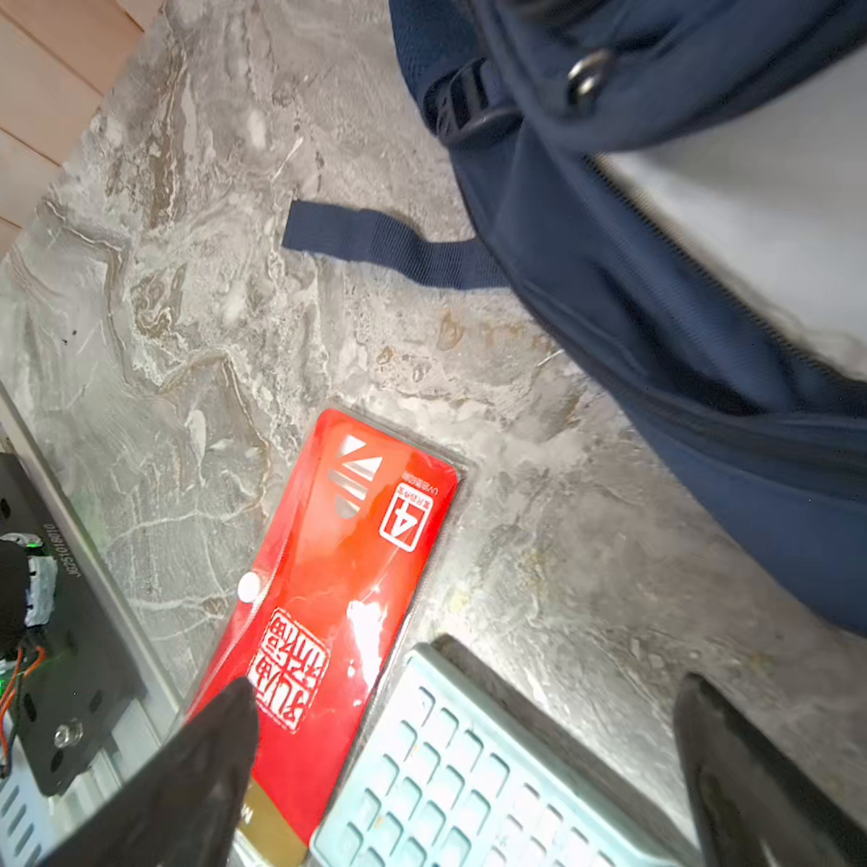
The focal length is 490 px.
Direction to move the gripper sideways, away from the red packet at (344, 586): right.
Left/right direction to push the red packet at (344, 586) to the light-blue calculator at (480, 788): right.
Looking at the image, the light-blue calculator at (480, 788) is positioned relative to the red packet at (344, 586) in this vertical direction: down.
